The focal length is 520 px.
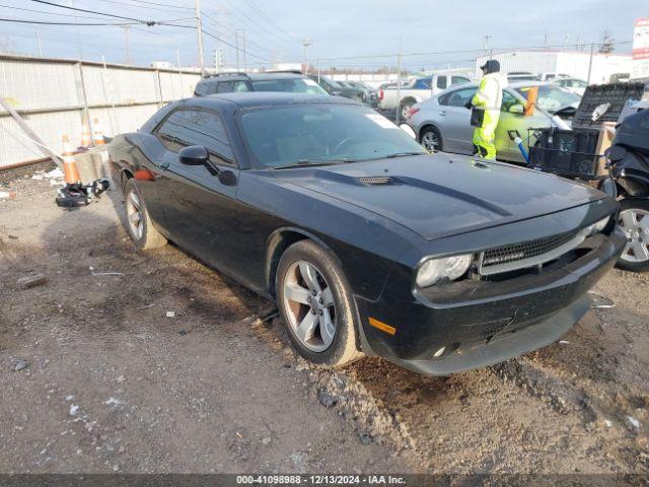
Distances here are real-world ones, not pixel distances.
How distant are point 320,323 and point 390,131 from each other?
1971 mm

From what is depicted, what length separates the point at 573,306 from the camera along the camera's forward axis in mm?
3125

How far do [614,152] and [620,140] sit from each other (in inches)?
4.8

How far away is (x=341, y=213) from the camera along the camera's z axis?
270 cm

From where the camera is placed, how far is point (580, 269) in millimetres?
2771

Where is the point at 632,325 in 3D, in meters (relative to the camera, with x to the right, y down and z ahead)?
(2.16, 0.57, 3.65)

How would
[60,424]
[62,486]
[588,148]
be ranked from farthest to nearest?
[588,148] > [60,424] > [62,486]

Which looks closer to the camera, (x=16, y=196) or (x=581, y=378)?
(x=581, y=378)

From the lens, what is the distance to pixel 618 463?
7.62ft

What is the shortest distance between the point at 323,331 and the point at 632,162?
3.46 m

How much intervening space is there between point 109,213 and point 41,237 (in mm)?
1160

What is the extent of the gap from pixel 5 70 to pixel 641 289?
34.6ft

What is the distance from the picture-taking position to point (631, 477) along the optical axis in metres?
2.24

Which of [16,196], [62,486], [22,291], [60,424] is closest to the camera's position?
[62,486]

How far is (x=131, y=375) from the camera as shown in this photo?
3.10 m

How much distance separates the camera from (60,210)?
729 centimetres

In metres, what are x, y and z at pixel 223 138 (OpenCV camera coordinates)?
(-0.74, -0.77, 3.81)

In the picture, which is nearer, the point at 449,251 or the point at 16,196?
the point at 449,251

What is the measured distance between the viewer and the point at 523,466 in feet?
7.61

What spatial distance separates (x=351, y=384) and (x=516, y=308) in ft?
3.32

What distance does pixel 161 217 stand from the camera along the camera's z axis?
4.73m

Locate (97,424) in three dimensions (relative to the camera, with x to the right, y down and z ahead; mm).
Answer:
(-1158, 925, 2652)
